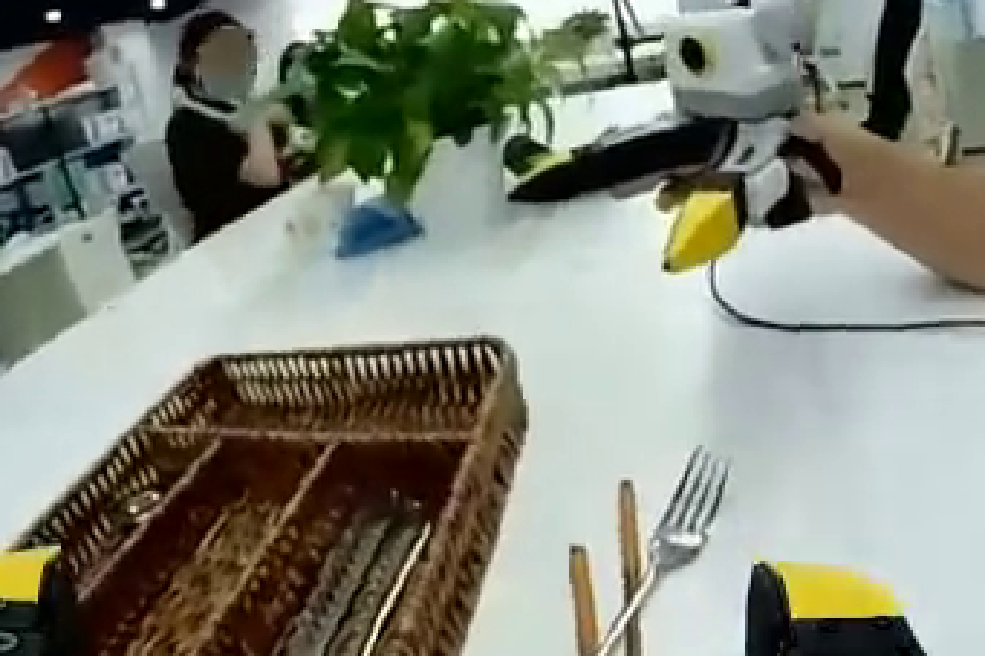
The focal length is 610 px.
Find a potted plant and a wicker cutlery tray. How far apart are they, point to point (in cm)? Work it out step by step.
Potted plant: at (414, 91), depth ≈ 66.1 cm
Wicker cutlery tray: at (264, 452), depth ≈ 34.3 cm
Difference across the image ≈ 31.9 cm
Depth difference = 66.1 - 34.3 = 31.8 cm
Straight-line distance = sqrt(difference across the image^2 + depth difference^2) = sqrt(31.9^2 + 31.8^2) = 45.0 cm
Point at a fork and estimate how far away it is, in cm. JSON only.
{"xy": [677, 544], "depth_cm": 23.6}
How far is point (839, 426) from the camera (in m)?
0.267
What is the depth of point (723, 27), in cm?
29.1
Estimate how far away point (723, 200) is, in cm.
25.0
